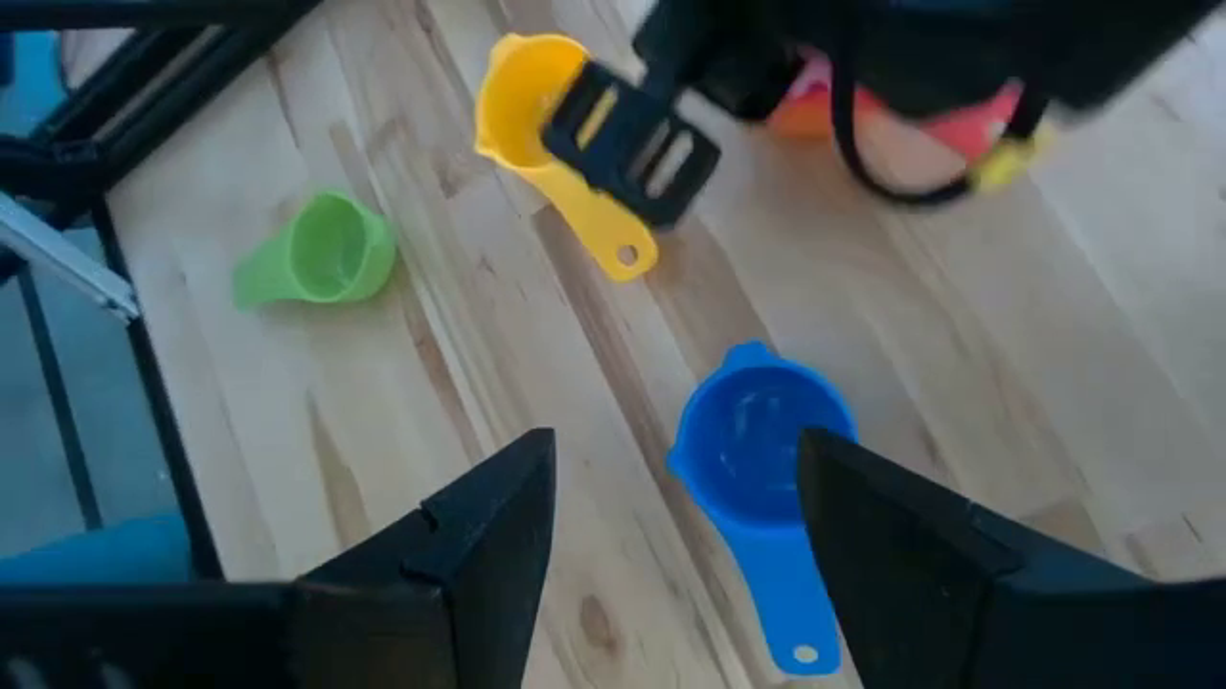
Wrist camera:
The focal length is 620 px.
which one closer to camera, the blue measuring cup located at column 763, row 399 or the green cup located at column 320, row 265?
the blue measuring cup
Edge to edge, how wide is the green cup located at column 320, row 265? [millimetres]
61 mm
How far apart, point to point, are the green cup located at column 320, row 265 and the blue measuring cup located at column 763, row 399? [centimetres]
28.5 cm
